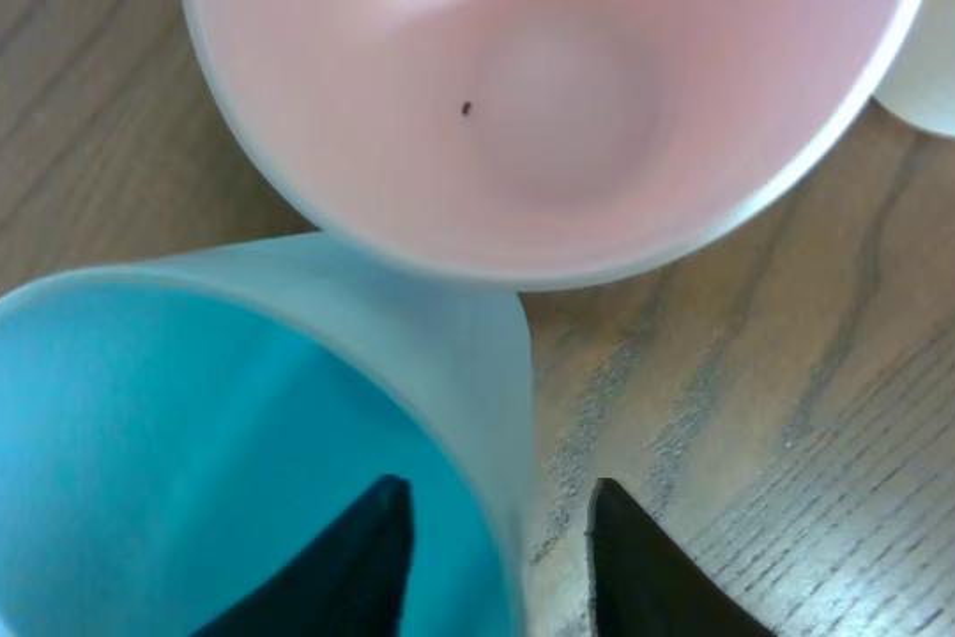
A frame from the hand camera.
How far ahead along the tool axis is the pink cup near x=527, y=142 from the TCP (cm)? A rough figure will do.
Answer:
7
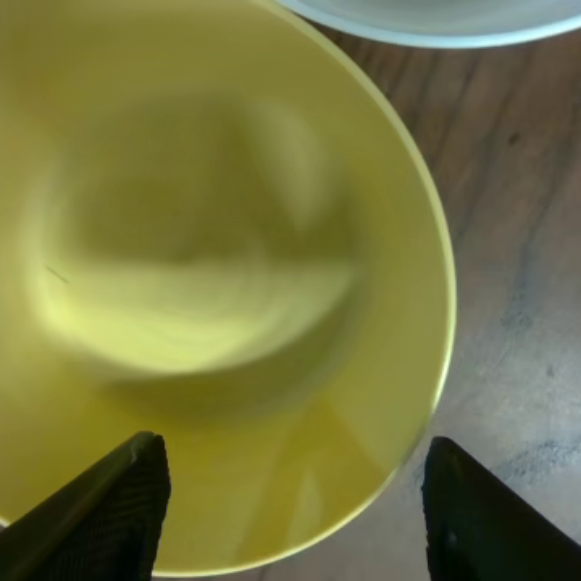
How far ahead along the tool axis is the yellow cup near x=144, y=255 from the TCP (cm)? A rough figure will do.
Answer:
6
